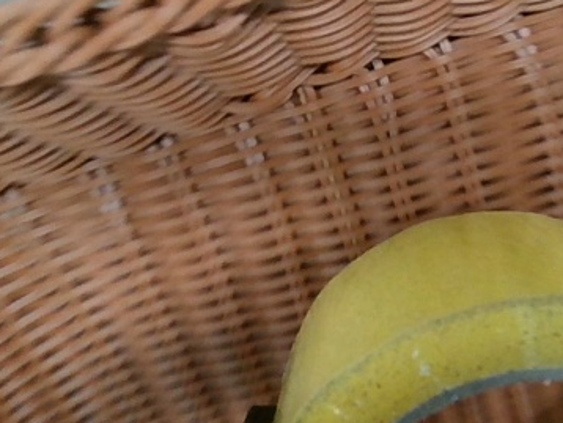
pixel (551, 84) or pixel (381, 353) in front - Pixel (381, 353).
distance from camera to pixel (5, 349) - 20 centimetres.
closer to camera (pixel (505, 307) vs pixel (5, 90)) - Pixel (505, 307).
